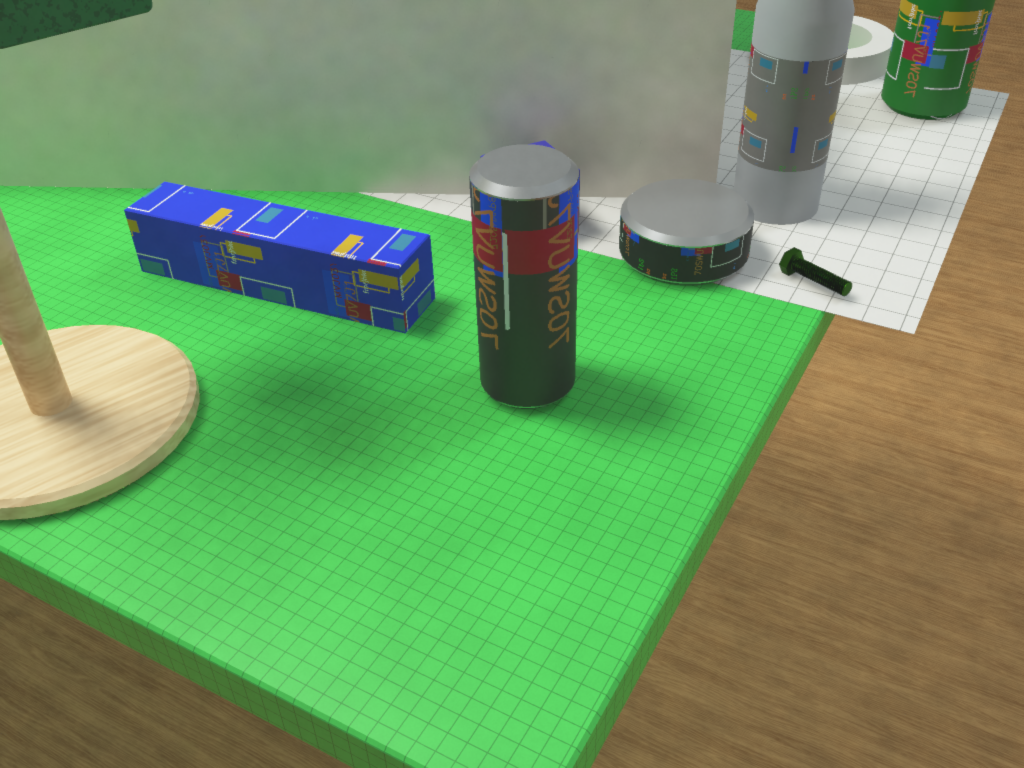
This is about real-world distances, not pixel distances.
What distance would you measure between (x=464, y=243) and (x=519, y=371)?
0.19 metres

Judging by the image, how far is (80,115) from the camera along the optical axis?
2.407 ft

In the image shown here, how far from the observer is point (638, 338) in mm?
604

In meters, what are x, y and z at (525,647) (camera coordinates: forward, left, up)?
(0.433, -0.006, -0.112)

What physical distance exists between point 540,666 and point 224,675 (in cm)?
13.5

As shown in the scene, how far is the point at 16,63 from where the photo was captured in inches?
28.06

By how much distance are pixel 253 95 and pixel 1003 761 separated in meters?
1.30

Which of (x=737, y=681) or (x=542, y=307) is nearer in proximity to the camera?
(x=542, y=307)

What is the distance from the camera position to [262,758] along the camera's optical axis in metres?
1.42

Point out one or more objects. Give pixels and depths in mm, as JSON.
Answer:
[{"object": "can", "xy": [685, 231], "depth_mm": 630}]

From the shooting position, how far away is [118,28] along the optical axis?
691mm

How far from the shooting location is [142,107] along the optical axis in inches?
28.57

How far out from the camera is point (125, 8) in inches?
18.69

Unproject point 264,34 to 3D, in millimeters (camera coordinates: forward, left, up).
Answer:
(685, 166, 234)

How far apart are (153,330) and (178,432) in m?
0.12

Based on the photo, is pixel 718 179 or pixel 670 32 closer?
pixel 670 32

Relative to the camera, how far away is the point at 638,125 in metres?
0.70

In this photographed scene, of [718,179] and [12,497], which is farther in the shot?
[718,179]
